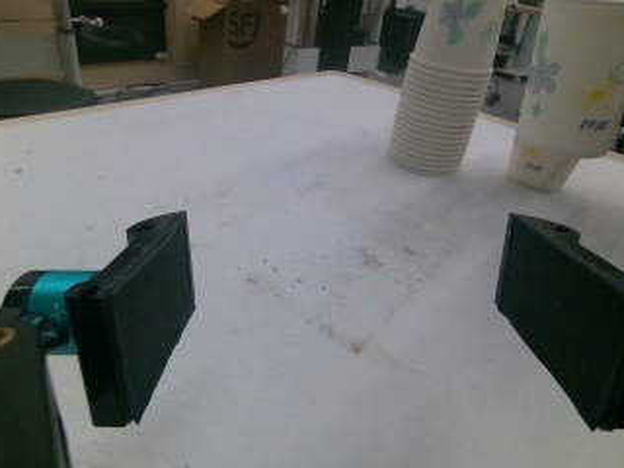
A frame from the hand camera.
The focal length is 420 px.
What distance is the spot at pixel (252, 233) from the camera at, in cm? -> 27.4 cm
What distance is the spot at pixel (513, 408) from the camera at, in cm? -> 18.5 cm
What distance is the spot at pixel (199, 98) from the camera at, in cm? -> 50.0 cm
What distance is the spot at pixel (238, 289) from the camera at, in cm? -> 22.7 cm
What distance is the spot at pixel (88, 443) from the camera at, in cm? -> 14.8 cm
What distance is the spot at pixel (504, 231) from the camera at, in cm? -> 32.0 cm
